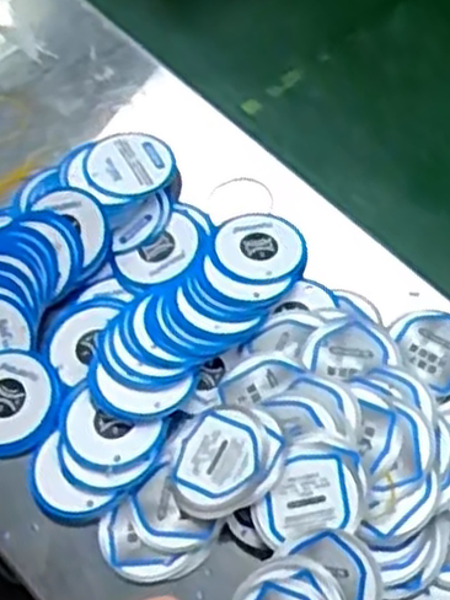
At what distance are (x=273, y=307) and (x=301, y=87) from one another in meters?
0.173

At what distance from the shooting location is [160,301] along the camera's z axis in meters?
0.455

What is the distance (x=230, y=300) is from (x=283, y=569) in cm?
13.8

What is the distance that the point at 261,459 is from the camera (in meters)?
0.401

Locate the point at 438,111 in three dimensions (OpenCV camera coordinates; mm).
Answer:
(128, -113, 527)

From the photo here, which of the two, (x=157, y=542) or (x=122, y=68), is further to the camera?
(x=122, y=68)

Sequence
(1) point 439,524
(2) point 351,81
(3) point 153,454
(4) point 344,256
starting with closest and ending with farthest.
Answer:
(1) point 439,524, (3) point 153,454, (4) point 344,256, (2) point 351,81

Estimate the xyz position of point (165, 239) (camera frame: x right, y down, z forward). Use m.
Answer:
(-0.030, -0.032, 0.480)

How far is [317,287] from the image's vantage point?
1.506 feet

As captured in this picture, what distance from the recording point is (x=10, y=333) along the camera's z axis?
462mm

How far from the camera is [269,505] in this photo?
392mm

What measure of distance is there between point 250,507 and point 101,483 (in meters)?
0.073

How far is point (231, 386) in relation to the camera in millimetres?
431

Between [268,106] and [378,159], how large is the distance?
8.3 centimetres

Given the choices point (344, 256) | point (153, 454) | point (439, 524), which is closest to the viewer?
point (439, 524)

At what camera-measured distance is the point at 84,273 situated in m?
0.479

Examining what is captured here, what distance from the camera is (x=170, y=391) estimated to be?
433 mm

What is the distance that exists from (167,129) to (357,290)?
148 mm

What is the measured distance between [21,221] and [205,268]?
0.100m

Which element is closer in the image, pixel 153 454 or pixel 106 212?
pixel 153 454

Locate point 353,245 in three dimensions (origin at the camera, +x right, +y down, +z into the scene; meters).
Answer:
(0.069, -0.029, 0.474)

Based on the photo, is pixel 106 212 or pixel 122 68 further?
pixel 122 68

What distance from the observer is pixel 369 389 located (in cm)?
41.4
